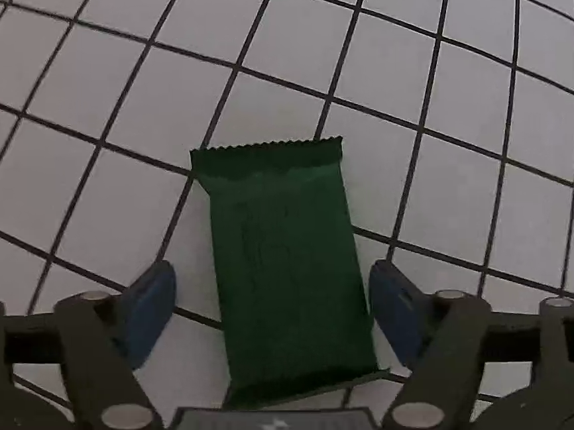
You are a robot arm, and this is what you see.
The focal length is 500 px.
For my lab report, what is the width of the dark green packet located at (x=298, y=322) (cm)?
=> Just about 4.6 cm.
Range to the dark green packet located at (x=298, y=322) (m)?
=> It's 0.152 m away.
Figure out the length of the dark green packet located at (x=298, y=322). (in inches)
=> Maybe 3.4 in.
